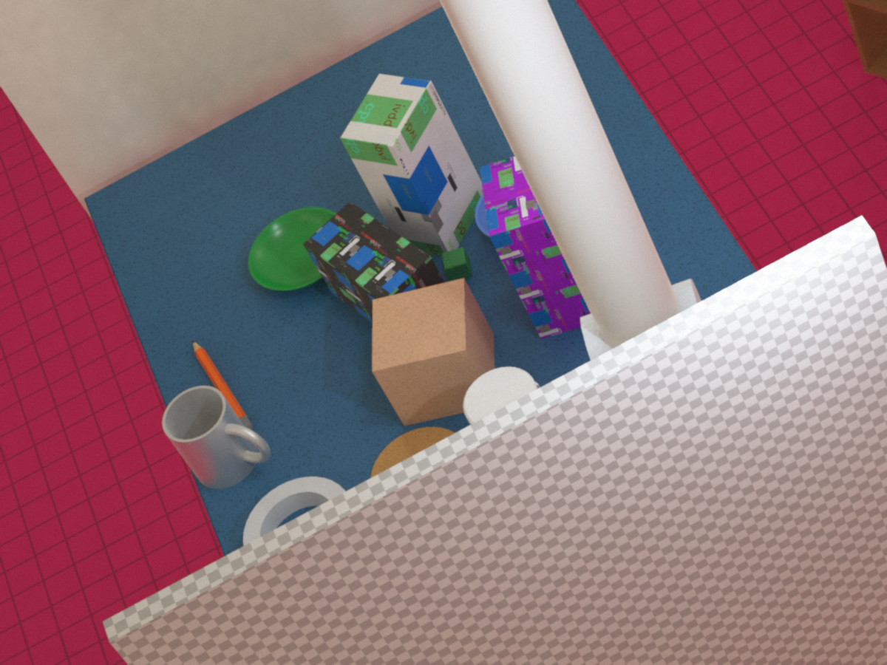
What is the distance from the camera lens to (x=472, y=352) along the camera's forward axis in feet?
7.755

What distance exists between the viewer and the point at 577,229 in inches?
77.85

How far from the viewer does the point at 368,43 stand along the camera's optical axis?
9.254 feet

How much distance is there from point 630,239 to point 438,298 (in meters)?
0.417

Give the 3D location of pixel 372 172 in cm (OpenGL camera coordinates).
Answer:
(-6.9, 15.7, -247.4)

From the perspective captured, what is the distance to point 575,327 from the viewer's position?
2.429m

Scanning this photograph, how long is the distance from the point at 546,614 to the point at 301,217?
0.847 metres

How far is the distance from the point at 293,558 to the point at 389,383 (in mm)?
644

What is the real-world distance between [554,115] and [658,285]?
0.792 ft

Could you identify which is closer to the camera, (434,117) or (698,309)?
(698,309)

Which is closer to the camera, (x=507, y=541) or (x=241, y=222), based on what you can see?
(x=507, y=541)

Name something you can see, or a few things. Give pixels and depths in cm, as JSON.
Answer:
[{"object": "pencil", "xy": [220, 383], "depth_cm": 253.2}]

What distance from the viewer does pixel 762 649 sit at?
2012 mm

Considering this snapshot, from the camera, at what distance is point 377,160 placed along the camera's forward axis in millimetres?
2451

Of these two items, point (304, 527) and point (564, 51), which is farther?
point (564, 51)

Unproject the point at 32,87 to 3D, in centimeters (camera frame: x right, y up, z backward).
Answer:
(-44.1, 26.2, -270.2)

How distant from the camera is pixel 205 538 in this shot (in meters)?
3.552

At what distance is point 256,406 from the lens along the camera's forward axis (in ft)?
8.237
